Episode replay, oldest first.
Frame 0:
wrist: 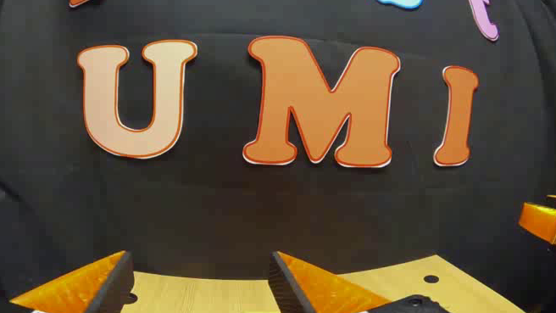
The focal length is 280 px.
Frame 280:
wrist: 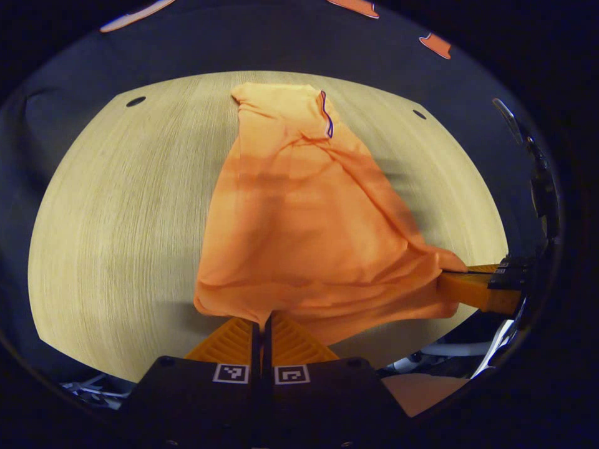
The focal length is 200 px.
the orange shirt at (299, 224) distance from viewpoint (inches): 8.3
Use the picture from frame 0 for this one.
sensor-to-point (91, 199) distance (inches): 25.3
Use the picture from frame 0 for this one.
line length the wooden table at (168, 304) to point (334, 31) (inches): 34.5
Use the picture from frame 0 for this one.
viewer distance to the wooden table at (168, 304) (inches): 21.4
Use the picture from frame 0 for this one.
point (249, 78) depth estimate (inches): 24.4
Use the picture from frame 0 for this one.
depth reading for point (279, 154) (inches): 25.5
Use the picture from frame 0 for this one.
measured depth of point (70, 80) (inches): 23.1
